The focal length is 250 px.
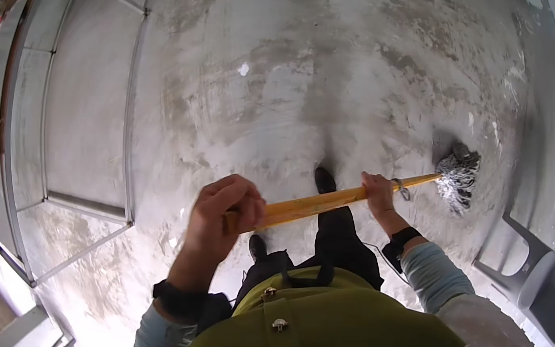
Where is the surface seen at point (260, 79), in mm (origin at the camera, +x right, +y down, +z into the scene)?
(-83, -439, 1095)

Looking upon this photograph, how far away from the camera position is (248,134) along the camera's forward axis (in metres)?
1.14

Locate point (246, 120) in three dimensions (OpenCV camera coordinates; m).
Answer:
(-0.143, -0.248, 1.136)

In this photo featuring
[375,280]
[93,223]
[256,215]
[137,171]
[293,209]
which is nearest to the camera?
[256,215]

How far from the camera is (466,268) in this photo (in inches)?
41.87

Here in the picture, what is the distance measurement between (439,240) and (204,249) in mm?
1302

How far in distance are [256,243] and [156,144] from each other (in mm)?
735

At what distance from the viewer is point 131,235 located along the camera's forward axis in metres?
1.31

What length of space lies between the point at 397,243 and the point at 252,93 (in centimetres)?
93.5

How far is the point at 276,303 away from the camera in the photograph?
0.757ft

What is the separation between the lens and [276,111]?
3.650ft

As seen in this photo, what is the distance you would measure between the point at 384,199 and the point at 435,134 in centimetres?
87.9

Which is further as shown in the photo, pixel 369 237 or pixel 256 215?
pixel 369 237

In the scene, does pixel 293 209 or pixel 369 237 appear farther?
pixel 369 237

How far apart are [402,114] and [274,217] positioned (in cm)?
102.0

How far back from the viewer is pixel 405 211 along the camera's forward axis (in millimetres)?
1105

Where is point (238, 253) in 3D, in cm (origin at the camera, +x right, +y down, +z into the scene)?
(-20.9, 42.4, 125.0)

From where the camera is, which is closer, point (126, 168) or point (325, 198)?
point (325, 198)

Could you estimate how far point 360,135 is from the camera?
43.06 inches

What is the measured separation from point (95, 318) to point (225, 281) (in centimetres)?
166.7

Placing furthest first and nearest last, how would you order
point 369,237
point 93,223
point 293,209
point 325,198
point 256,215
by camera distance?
point 93,223
point 369,237
point 325,198
point 293,209
point 256,215

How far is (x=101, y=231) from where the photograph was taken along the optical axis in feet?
4.43

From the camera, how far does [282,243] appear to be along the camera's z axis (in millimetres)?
1180
